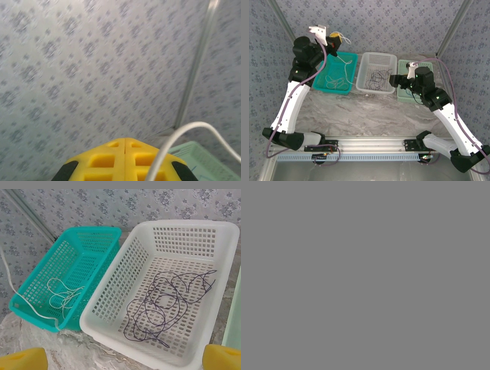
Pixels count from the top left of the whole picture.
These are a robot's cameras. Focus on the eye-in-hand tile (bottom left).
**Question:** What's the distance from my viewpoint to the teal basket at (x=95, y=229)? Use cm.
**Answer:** 60 cm

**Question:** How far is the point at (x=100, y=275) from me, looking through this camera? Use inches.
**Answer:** 20 in

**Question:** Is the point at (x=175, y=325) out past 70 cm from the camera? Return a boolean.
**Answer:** false

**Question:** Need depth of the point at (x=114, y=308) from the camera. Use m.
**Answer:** 0.47 m

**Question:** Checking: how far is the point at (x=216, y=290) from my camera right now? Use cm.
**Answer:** 32 cm

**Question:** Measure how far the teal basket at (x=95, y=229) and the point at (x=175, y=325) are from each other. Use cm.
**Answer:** 39 cm

